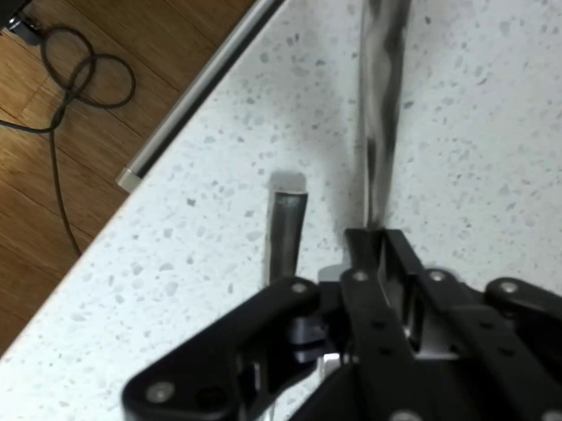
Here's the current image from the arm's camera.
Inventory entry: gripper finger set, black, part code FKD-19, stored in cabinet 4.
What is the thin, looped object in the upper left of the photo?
It is a black cable.
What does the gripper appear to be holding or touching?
A long, shiny metal object
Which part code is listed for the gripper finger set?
FKD-19
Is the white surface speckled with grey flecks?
Yes, it is speckled
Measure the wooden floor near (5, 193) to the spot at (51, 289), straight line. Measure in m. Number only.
0.253
